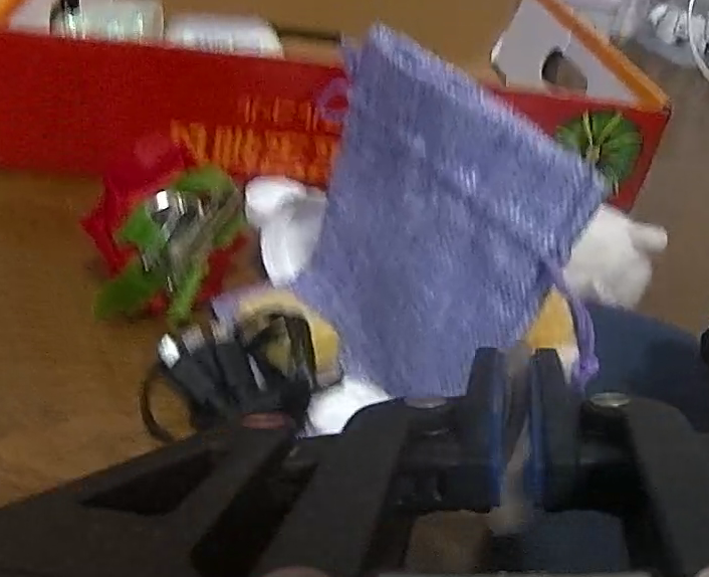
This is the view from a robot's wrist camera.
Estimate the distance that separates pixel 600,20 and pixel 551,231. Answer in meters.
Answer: About 0.494 m.
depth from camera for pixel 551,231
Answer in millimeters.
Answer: Looks like 193 mm.
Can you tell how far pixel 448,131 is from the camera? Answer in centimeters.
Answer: About 20.7 cm from the camera.
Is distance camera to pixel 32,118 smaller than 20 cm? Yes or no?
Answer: no
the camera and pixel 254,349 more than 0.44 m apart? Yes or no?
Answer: no
